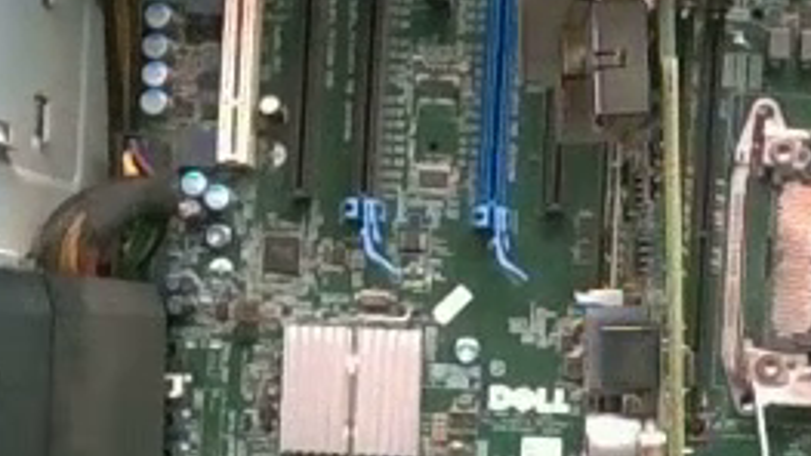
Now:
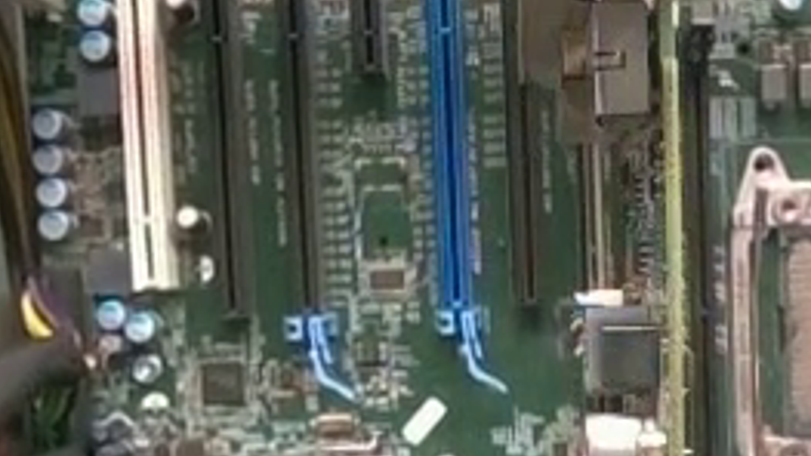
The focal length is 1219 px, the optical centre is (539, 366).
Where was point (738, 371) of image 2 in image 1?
[728, 290]
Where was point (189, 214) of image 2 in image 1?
[271, 102]
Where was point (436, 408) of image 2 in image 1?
[463, 294]
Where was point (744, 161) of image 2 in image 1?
[749, 109]
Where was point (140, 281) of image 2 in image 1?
[223, 154]
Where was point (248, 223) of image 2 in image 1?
[319, 119]
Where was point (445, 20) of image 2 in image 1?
out of view
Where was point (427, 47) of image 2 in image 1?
out of view
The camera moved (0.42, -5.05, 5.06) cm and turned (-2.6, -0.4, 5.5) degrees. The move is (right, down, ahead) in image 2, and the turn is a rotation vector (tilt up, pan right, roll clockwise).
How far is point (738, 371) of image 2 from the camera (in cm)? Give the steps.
In image 1: (728, 290)
Lens distortion: small
Without the rotation = (728, 290) rotated by (2.6, 0.4, -5.5) degrees = (727, 216)
Parallax in y = 216 - 371 = -155 px
Pixels from centre = 216 - 366 = -150 px
Depth = (focal length × move down - pixels from centre × move ahead) / parallax = (1219 × (-5.05) - (-150) × 5.06) / (-155) = (-6155.95 - (-759)) / (-155) = -5396.95 / (-155) = 34.8 cm
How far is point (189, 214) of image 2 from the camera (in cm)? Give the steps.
In image 1: (271, 102)
Lens distortion: small
Without the rotation = (271, 102) rotated by (2.6, 0.4, -5.5) degrees = (250, 71)
Parallax in y = 71 - 214 = -143 px
Pixels from centre = 71 - 366 = -295 px
Depth = (focal length × move down - pixels from centre × move ahead) / parallax = (1219 × (-5.05) - (-295) × 5.06) / (-143) = (-6155.95 - (-1492.7)) / (-143) = -4663.25 / (-143) = 32.6 cm
